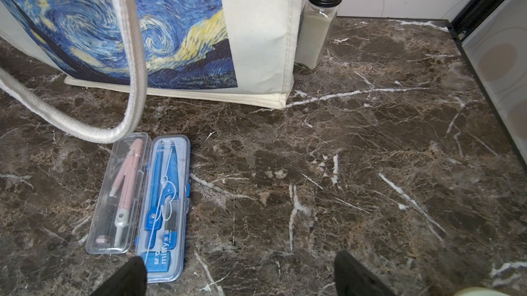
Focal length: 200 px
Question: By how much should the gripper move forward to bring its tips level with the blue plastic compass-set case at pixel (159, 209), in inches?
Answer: 4.4 inches

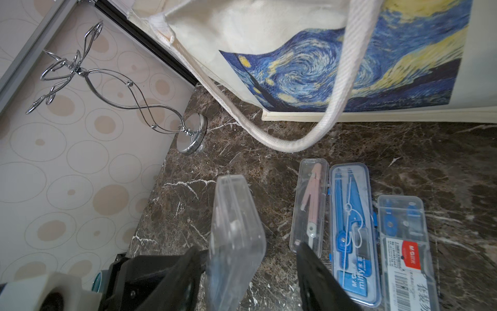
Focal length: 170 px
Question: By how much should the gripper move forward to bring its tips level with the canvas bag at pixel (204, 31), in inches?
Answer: 6.5 inches

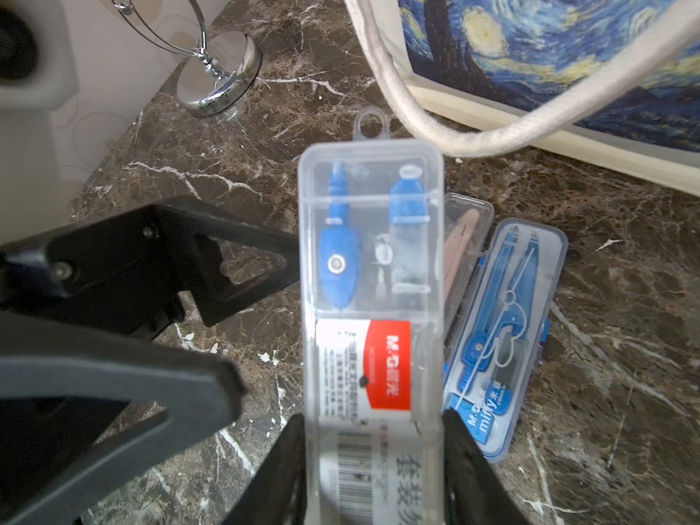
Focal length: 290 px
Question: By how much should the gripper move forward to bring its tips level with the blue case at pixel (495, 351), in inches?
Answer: 3.6 inches

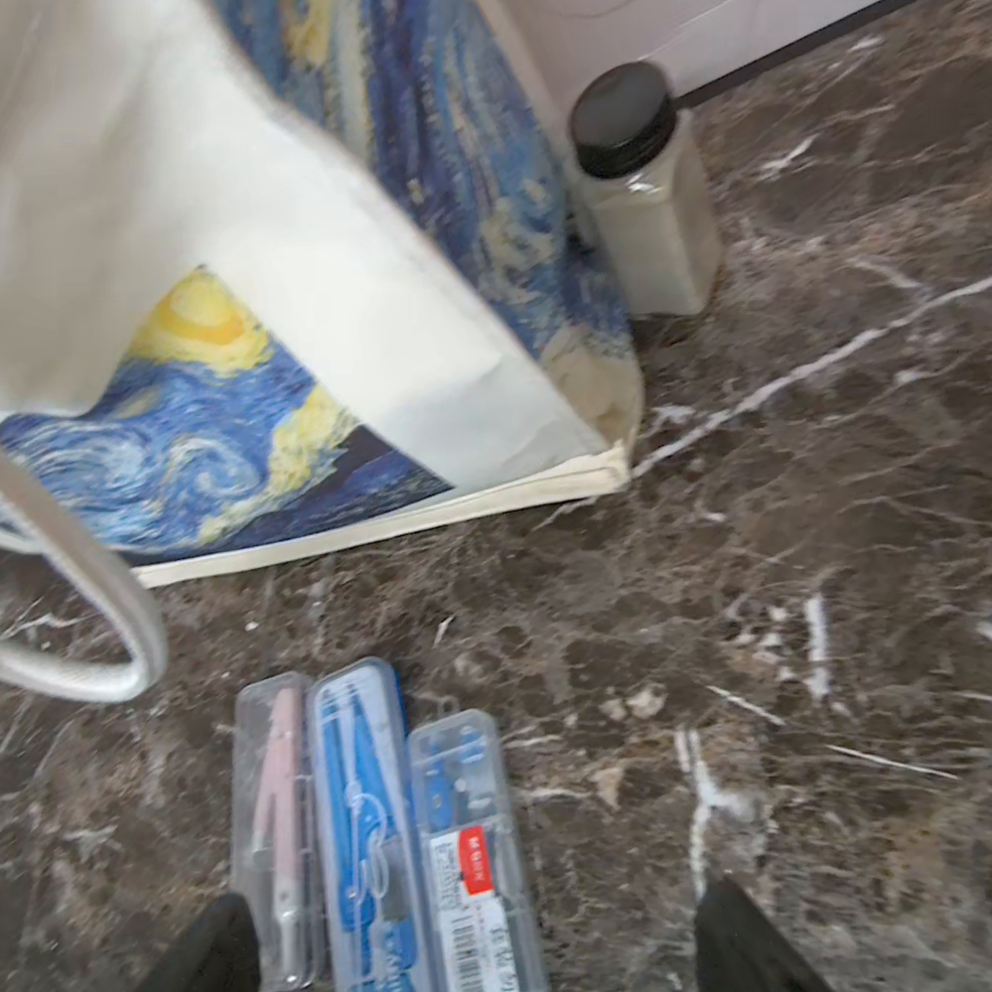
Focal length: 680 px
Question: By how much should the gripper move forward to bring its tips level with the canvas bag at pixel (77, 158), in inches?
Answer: 3.7 inches

